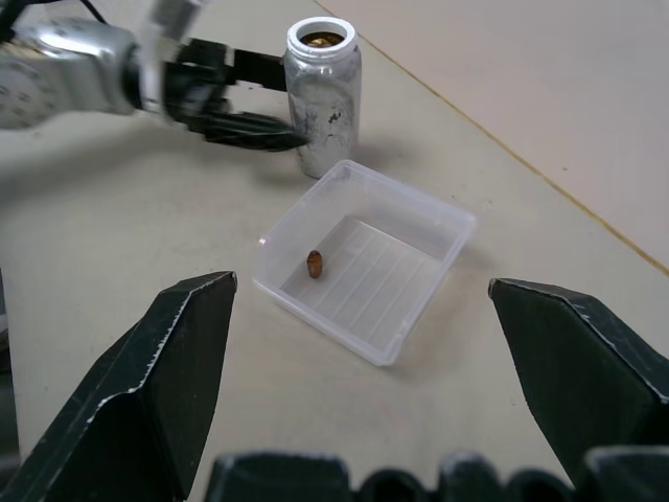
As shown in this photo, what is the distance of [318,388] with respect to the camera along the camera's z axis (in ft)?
0.747

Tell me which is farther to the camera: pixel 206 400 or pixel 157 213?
pixel 157 213

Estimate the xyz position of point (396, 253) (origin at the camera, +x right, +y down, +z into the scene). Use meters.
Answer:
(0.046, 0.003, 0.284)

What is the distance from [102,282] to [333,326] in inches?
6.07

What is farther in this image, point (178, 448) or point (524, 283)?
point (524, 283)

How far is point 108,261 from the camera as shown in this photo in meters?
0.279

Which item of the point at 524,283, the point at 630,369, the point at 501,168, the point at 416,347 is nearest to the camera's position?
the point at 630,369

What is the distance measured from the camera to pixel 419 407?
22.0 centimetres

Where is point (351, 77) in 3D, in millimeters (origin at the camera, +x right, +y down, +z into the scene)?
(15, -115, 278)

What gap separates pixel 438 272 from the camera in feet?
0.844

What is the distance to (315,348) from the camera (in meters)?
0.243

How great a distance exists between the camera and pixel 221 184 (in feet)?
1.063

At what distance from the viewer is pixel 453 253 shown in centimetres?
25.8

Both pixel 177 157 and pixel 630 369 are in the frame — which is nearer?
pixel 630 369

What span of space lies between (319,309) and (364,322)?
0.029m

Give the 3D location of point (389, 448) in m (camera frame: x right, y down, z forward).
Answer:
(0.030, 0.100, 0.208)

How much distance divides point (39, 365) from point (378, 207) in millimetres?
232

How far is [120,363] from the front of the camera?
6.2 cm

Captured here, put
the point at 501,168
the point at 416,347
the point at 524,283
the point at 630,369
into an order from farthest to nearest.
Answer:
the point at 501,168, the point at 416,347, the point at 524,283, the point at 630,369

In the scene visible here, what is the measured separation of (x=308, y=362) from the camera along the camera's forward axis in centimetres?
23.7

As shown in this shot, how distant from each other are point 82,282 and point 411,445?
22.5 centimetres

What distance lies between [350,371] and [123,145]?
270 millimetres
